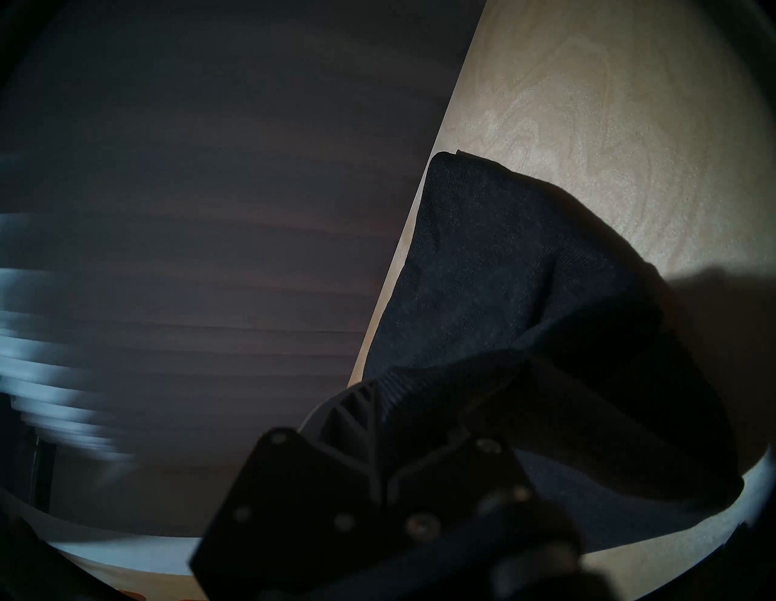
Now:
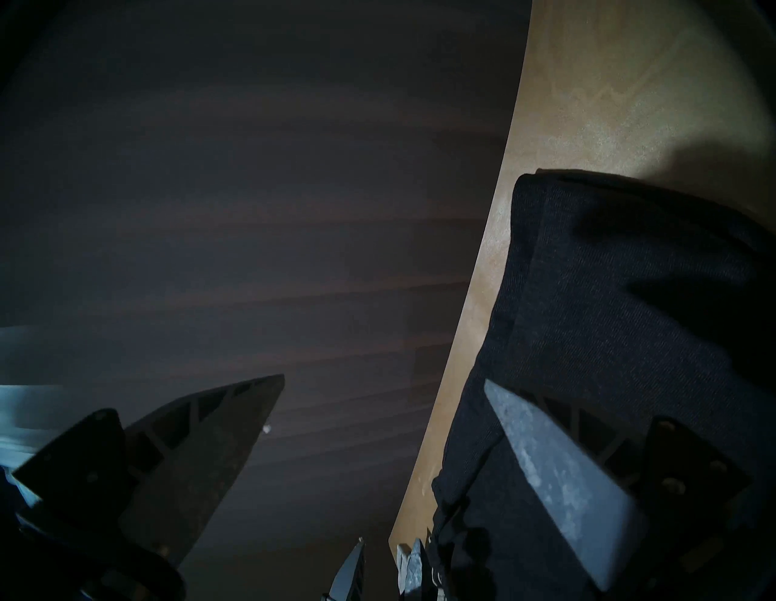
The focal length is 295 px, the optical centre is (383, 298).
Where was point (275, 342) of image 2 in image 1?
[256, 262]
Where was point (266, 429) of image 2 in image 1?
[235, 342]
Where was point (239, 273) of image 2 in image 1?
[232, 192]
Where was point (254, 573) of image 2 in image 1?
[201, 482]
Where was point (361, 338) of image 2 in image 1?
[335, 277]
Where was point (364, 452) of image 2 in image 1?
[321, 383]
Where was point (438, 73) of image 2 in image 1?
[449, 44]
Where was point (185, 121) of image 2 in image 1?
[209, 47]
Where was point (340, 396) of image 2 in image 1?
[307, 326]
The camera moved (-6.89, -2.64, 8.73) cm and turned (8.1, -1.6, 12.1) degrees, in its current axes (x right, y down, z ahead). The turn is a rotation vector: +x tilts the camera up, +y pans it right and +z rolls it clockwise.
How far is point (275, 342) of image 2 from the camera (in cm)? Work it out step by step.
In image 1: (256, 262)
Lens distortion: small
Without the rotation = (256, 262) rotated by (-8.1, 1.6, -12.1) degrees = (265, 330)
Shift in y = 330 − 342 = -12 px
Pixels from centre = 330 − 298 = 32 px
Depth = (focal length × move down − pixels from centre × move ahead) / shift = (295 × (-2.64) − 32 × 8.73) / (-12) = (-778.8 − 279.36) / (-12) = -1058.16 / (-12) = 88.2 cm
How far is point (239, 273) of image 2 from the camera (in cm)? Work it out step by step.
In image 1: (232, 192)
Lens distortion: small
Without the rotation = (232, 192) rotated by (-8.1, 1.6, -12.1) degrees = (233, 269)
Shift in x = 233 − 239 = -6 px, too small to triangulate
Estimated depth ≈ 73.6 cm
